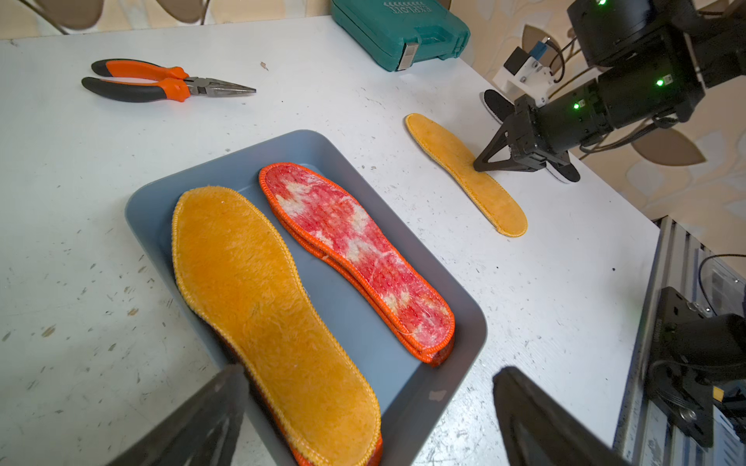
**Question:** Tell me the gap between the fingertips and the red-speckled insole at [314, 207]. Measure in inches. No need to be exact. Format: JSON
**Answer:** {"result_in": 8}

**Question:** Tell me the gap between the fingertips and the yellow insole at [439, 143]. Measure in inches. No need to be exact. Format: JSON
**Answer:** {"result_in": 15}

